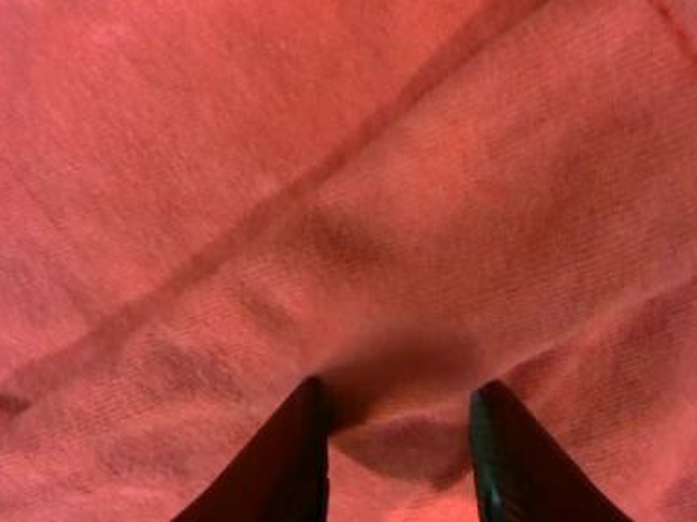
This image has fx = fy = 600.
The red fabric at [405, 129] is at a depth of 8.0 centimetres.
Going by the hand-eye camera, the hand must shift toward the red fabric up.
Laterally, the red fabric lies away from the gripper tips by 0.1 centimetres left.
